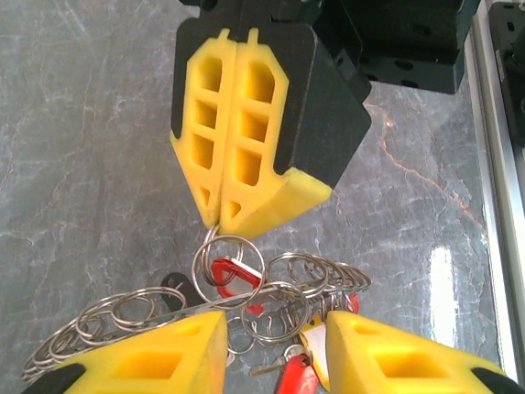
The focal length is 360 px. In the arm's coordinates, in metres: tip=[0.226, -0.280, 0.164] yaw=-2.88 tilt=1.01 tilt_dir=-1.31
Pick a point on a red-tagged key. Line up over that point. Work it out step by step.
Red-tagged key: at (297, 390)
Spot straight below the gripper: (280, 378)
Error right in the image ≈ 0.011 m
Error up in the image ≈ -0.006 m
Image right, in the arm's axes = (cos(yaw), sin(yaw)) = (cos(-2.88), sin(-2.88)) = (-0.966, -0.259)
Image up, in the arm's axes = (-sin(yaw), cos(yaw)) = (0.259, -0.966)
Move = error right · image right + error up · image up = 0.011 · (-0.966, -0.259) + (-0.006) · (0.259, -0.966) = (-0.012, 0.003) m
New position = tip + move = (0.226, -0.280) + (-0.012, 0.003) = (0.214, -0.277) m
Distance to move = √((-0.012)² + 0.003²) = 0.012 m
Lined up already (within 0.02 m)? 0.012 < 0.02, so yes
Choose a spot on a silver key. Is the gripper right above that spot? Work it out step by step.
Silver key: at (297, 349)
Spot straight below the gripper: (280, 378)
Error right in the image ≈ 0.012 m
Error up in the image ≈ 0.018 m
Image right, in the arm's axes = (cos(yaw), sin(yaw)) = (cos(-2.88), sin(-2.88)) = (-0.966, -0.259)
Image up, in the arm's axes = (-sin(yaw), cos(yaw)) = (0.259, -0.966)
Move = error right · image right + error up · image up = 0.012 · (-0.966, -0.259) + 0.018 · (0.259, -0.966) = (-0.007, -0.020) m
New position = tip + move = (0.226, -0.280) + (-0.007, -0.020) = (0.219, -0.300) m
Distance to move = √((-0.007)² + (-0.020)²) = 0.021 m
Lined up (within 0.02 m)? 0.021 ≥ 0.02, so no
